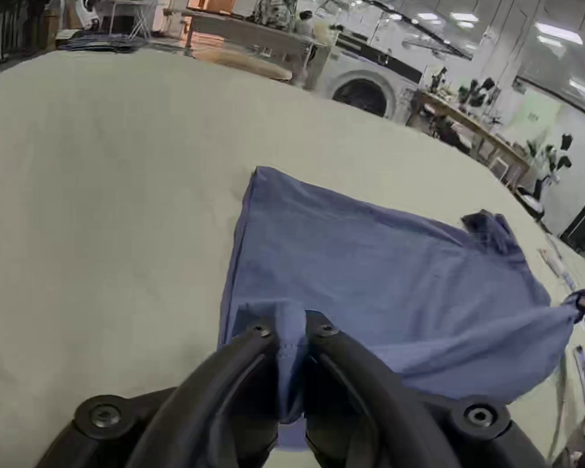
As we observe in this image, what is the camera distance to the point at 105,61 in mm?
468

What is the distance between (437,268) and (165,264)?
1.151ft

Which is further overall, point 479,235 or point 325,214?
point 479,235

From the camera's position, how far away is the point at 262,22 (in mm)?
1170

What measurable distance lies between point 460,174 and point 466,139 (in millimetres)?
4142

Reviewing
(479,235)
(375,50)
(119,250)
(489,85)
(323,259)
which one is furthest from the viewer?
(489,85)

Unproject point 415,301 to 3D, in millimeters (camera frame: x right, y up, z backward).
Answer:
(148, -85, -281)

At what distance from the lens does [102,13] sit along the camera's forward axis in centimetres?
255.4

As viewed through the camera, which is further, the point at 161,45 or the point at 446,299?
the point at 161,45

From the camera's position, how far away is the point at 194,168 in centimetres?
30.9

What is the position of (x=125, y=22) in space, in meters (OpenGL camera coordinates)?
(-3.238, 3.932, -2.942)

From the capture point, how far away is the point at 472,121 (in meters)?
1.41

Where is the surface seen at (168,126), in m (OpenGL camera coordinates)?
(-0.204, 0.171, -0.356)

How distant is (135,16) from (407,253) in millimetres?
5938

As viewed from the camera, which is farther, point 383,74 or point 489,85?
point 489,85

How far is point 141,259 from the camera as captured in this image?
0.20 meters

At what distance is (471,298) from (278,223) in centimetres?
29.9

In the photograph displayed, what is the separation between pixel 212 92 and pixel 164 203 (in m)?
0.42

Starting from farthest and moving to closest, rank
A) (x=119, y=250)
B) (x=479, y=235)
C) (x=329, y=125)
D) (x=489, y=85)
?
(x=489, y=85)
(x=329, y=125)
(x=479, y=235)
(x=119, y=250)

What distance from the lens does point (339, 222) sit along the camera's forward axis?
1.079 ft

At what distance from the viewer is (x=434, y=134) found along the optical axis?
4004 millimetres

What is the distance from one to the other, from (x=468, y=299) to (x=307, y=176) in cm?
31.1

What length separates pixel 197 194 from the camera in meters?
0.28
